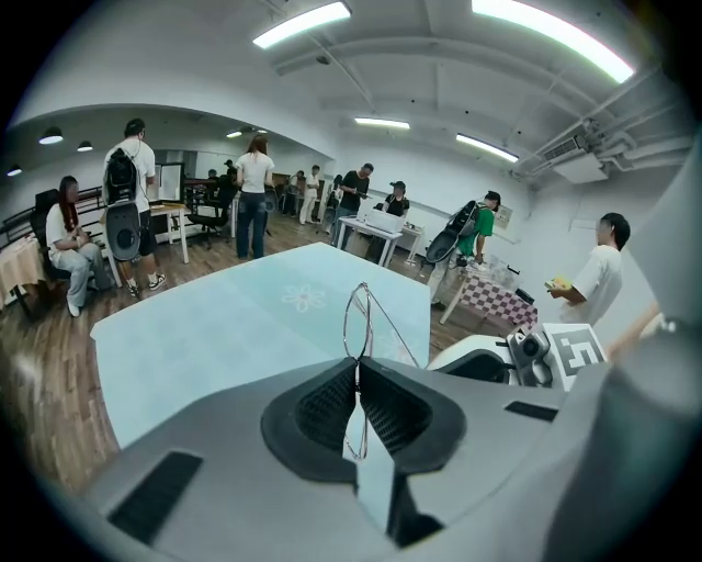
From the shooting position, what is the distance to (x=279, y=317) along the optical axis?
0.453 m

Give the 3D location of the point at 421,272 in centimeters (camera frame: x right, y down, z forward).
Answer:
(152.6, -12.4, 353.6)

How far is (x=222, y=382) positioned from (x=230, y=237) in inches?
117.03

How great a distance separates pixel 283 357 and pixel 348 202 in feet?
8.716

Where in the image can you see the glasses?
[357, 321]

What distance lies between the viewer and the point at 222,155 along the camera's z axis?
11.423ft

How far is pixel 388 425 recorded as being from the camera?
74 mm

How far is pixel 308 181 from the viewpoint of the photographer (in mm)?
3941

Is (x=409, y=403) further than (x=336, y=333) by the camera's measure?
No

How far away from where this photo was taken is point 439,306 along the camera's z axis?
2351mm

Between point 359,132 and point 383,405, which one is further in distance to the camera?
point 359,132

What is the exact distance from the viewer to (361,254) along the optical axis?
10.578 feet

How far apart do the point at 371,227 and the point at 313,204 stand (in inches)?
105.49

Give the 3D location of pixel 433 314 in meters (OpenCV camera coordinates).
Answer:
(1.108, 0.497, 2.124)

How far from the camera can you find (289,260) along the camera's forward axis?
772 mm

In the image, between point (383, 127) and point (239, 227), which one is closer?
point (239, 227)

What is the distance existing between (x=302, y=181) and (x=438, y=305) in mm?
4573

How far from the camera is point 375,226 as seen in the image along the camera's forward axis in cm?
237.3
